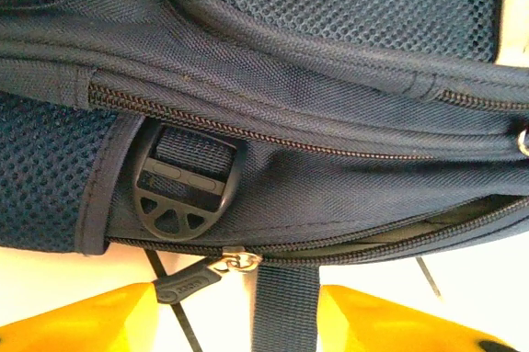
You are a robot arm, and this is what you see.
If you cut the picture in two and binned the half with the zipper teeth near (102, 96), which half, right or left, did you bin? left
Tapping the strap near (284, 327) on its right side as the camera sees it: will that move the strap near (284, 327) away from the zipper teeth near (102, 96)? no
Suppose the gripper picks items starting from the bottom of the frame and working up. Which of the zipper teeth near (102, 96) or the strap near (284, 327) does it pick first? the strap
